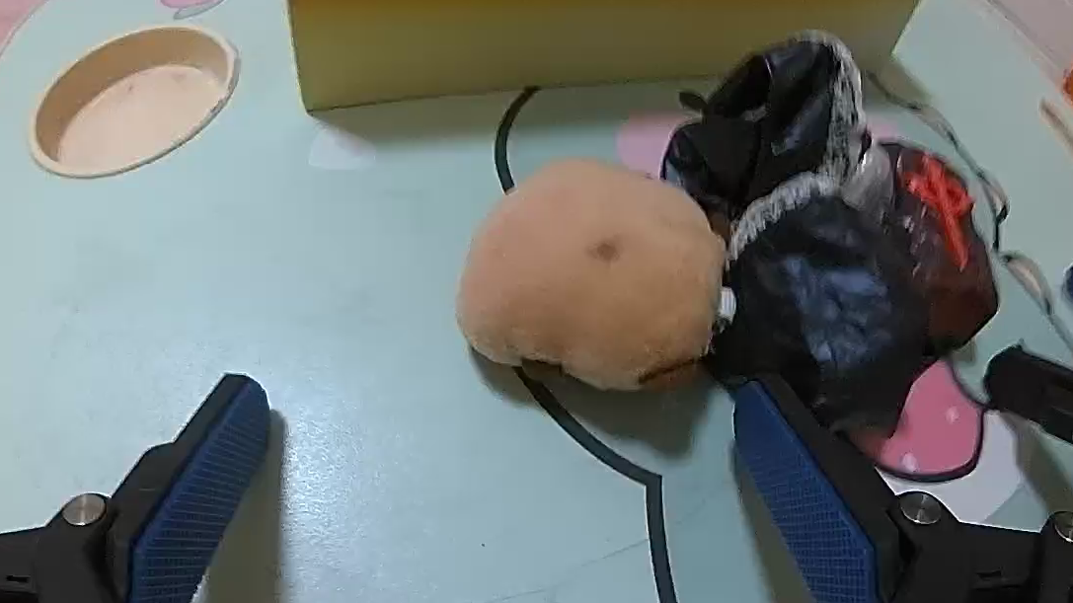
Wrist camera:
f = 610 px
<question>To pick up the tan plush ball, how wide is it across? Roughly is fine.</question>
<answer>My estimate is 2in.</answer>
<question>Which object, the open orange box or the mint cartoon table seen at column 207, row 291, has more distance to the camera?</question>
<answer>My answer is the open orange box.</answer>
